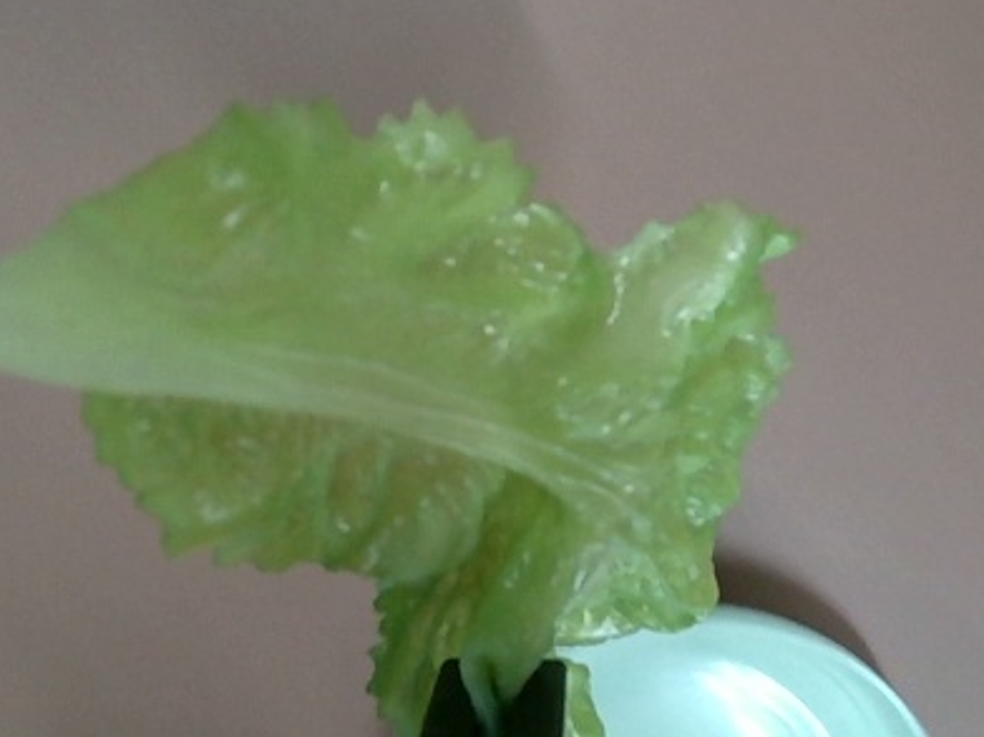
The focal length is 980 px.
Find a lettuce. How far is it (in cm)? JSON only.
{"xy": [348, 355], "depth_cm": 12.9}
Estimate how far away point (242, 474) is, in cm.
14.0
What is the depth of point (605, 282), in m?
0.139
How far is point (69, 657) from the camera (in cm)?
33.9
